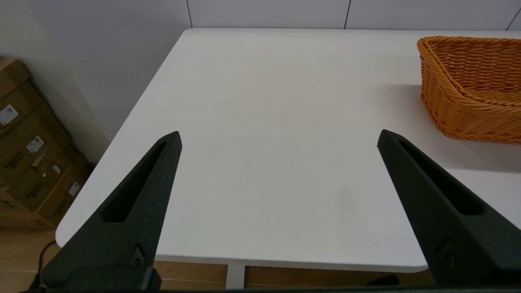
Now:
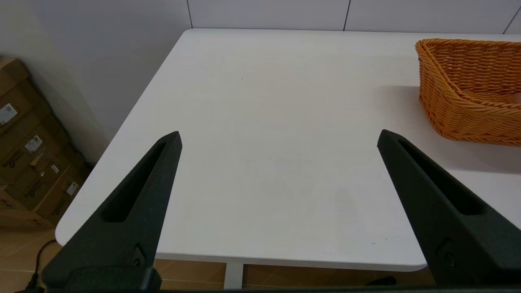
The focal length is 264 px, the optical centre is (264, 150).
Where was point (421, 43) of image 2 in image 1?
[422, 41]
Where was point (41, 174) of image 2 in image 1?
[43, 175]
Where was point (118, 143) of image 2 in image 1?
[118, 143]
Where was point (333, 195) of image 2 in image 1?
[335, 195]
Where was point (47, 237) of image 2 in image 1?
[49, 238]
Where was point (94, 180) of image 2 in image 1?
[94, 181]
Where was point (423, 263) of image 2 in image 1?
[424, 264]
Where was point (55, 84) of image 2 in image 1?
[56, 85]
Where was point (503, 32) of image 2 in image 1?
[506, 29]
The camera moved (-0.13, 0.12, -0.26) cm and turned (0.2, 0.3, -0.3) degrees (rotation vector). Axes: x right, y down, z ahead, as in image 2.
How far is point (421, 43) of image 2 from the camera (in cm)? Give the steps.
Match in image 1: (422, 41)
Lens distortion: small
Corrected for the turn = (422, 41) rotated by (-0.2, -0.3, 0.3) degrees = (420, 43)
Shift in x = 420 - 421 = -1 px, too small to triangulate
Estimated depth ≈ 41.6 cm
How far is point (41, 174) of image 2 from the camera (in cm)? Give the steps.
Match in image 1: (43, 175)
Lens distortion: small
Corrected for the turn = (43, 175) rotated by (-0.2, -0.3, 0.3) degrees = (40, 175)
Shift in x = 40 - 41 = -1 px, too small to triangulate
Estimated depth ≈ 87.6 cm
